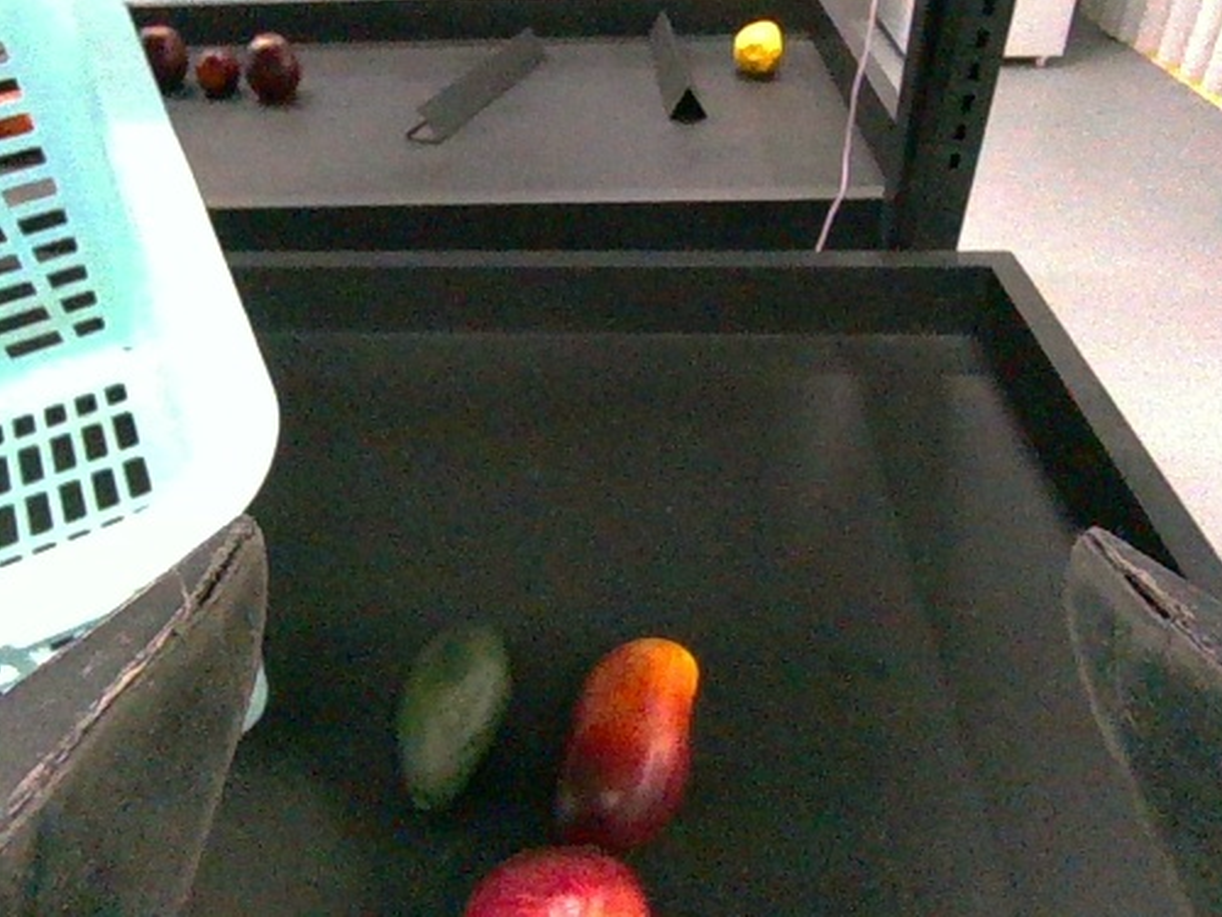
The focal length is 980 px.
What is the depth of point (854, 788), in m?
0.49
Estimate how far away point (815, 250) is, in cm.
92.2
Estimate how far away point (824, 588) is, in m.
0.61
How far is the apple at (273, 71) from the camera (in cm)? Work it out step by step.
Real size ≈ 9.2 cm
Opposite edges: (273, 35), (273, 103)
Size in the image = 103 - 35 = 68 px
Depth = focal length × real size / size in the image = 980 × 9.2 / 68 = 132.6 cm
